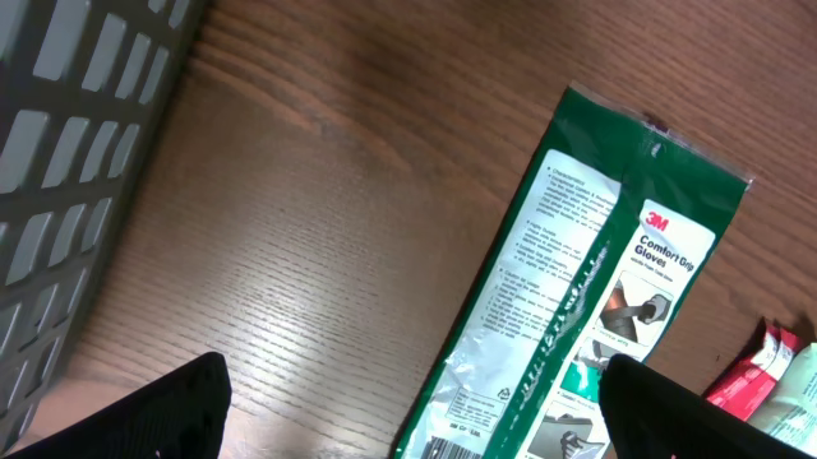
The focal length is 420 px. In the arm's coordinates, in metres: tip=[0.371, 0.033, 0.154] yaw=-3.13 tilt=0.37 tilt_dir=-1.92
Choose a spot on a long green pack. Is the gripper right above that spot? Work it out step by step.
Long green pack: pixel (626, 203)
Where the gripper would land: (373, 256)
Error right in the picture ~ 0.153 m
Error up in the picture ~ 0.034 m
Picture right, in the arm's axes = (cos(yaw), sin(yaw)) = (cos(-3.13), sin(-3.13)) = (-1.000, -0.012)
Picture up, in the arm's axes = (-sin(yaw), cos(yaw)) = (0.012, -1.000)
Move = error right * picture right + error up * picture up = 0.153 * (-1.000, -0.012) + 0.034 * (0.012, -1.000) = (-0.153, -0.036) m
Goal = tip + move = (0.371, 0.033) + (-0.153, -0.036) = (0.218, -0.003) m
Length of the move = sqrt((-0.153)**2 + (-0.036)**2) = 0.157 m
Lined up (within 0.02 m)? 0.157 >= 0.02, so no
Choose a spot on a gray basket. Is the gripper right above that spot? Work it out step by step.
Gray basket: pixel (92, 51)
Where the gripper would land: (373, 256)
Error right in the picture ~ -0.097 m
Error up in the picture ~ 0.086 m
Picture right, in the arm's axes = (cos(yaw), sin(yaw)) = (cos(-3.13), sin(-3.13)) = (-1.000, -0.012)
Picture up, in the arm's axes = (-sin(yaw), cos(yaw)) = (0.012, -1.000)
Move = error right * picture right + error up * picture up = -0.097 * (-1.000, -0.012) + 0.086 * (0.012, -1.000) = (0.098, -0.085) m
Goal = tip + move = (0.371, 0.033) + (0.098, -0.085) = (0.469, -0.052) m
Length of the move = sqrt(0.098**2 + (-0.085)**2) = 0.130 m
Lined up (within 0.02 m)? 0.130 >= 0.02, so no
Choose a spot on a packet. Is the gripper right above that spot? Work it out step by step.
Packet: pixel (742, 389)
Where the gripper would land: (373, 256)
Error right in the picture ~ 0.255 m
Error up in the picture ~ -0.095 m
Picture right, in the arm's axes = (cos(yaw), sin(yaw)) = (cos(-3.13), sin(-3.13)) = (-1.000, -0.012)
Picture up, in the arm's axes = (-sin(yaw), cos(yaw)) = (0.012, -1.000)
Move = error right * picture right + error up * picture up = 0.255 * (-1.000, -0.012) + (-0.095) * (0.012, -1.000) = (-0.256, 0.092) m
Goal = tip + move = (0.371, 0.033) + (-0.256, 0.092) = (0.115, 0.125) m
Length of the move = sqrt((-0.256)**2 + 0.092**2) = 0.272 m
Lined up (within 0.02 m)? 0.272 >= 0.02, so no
